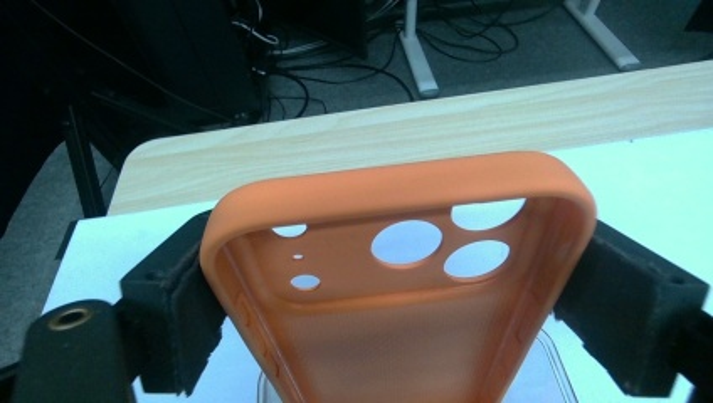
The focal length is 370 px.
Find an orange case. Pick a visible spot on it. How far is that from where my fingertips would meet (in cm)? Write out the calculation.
Where the fingertips would meet: pixel (387, 226), depth ≈ 11.4 cm
Orange case: pixel (402, 333), depth ≈ 9.5 cm
Ahead = object depth − fingertip depth = 9.5 − 11.4 = -1.9 cm
Right of the fingertips ≈ 0.3 cm
Down from the fingertips ≈ 2.7 cm
Distance = √(ahead² + right² + down²) = √((-1.9)² + 0.3² + 2.7²) = 3.3 cm
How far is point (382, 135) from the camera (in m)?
0.314
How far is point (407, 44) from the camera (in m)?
1.428
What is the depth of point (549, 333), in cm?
19.1
